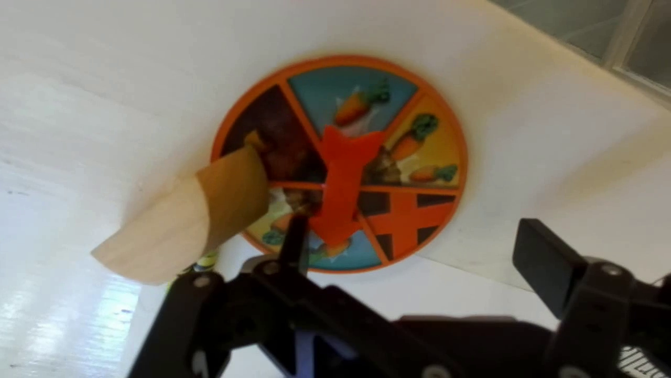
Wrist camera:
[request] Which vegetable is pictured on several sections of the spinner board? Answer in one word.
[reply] Carrots
[request] Depth ordering question: the spot seen at [413, 130] in front of point [115, 50] relative to the camera?
[reply] no
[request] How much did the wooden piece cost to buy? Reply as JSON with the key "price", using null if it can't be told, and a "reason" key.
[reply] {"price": null, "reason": "The photo can't show what the wooden piece cost."}
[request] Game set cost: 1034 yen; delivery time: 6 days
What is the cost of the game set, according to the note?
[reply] The game set costs 1034 yen.
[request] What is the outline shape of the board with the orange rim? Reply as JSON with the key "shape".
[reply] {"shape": "round"}
